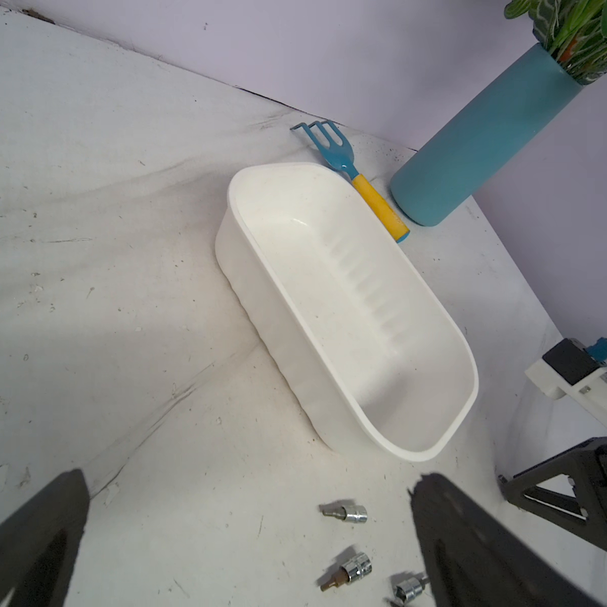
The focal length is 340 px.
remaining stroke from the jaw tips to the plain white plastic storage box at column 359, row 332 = 23 centimetres
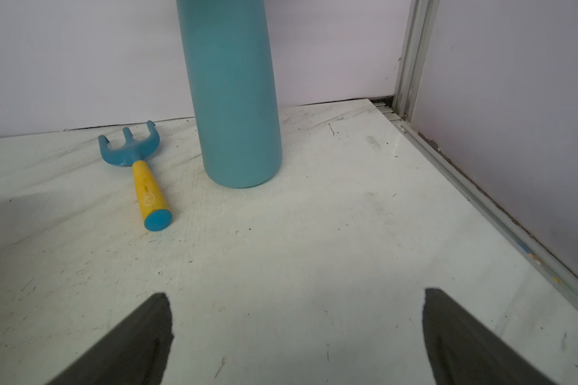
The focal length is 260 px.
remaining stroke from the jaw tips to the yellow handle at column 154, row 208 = 14 centimetres
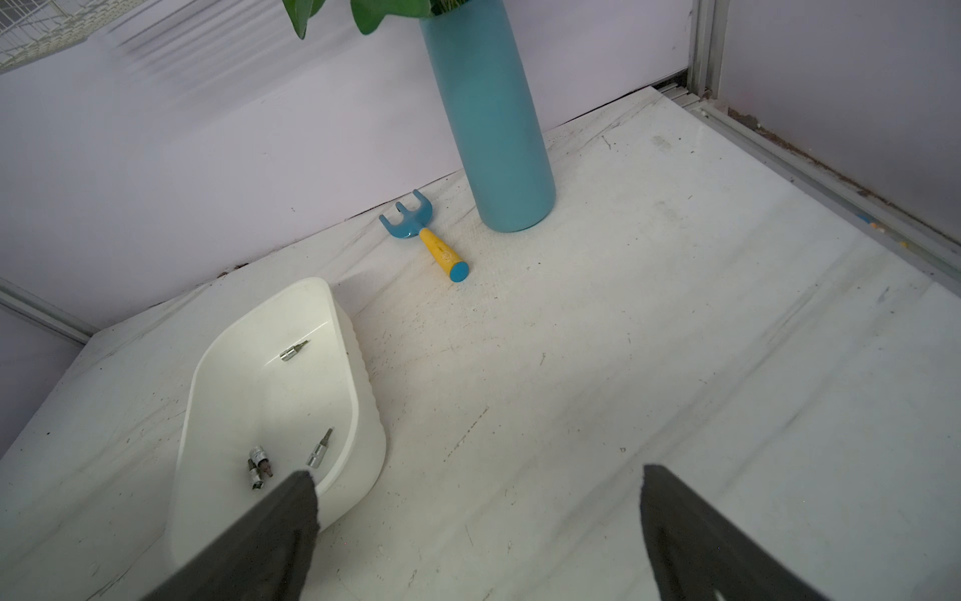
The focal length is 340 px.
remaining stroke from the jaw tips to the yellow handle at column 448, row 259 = 30 centimetres
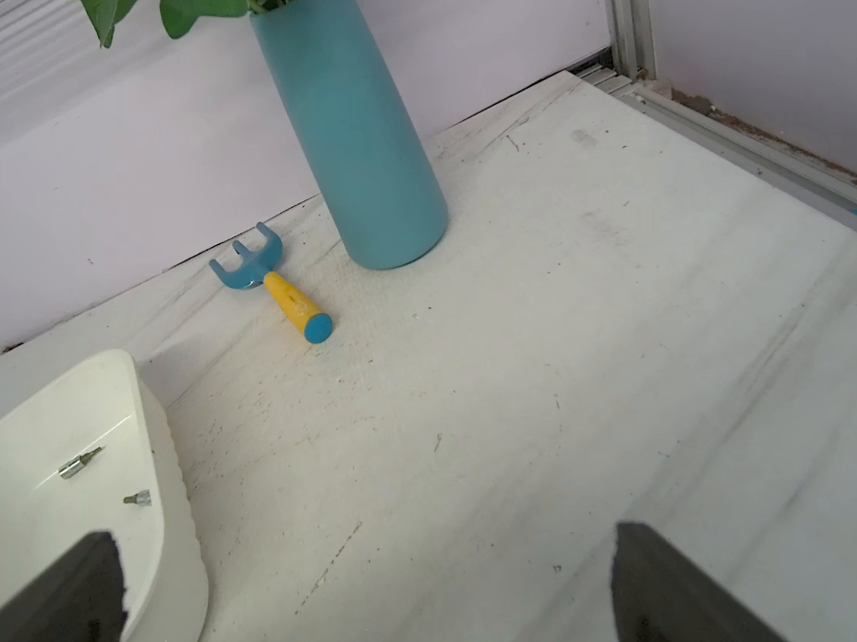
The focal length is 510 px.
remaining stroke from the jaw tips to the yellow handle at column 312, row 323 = 28 centimetres
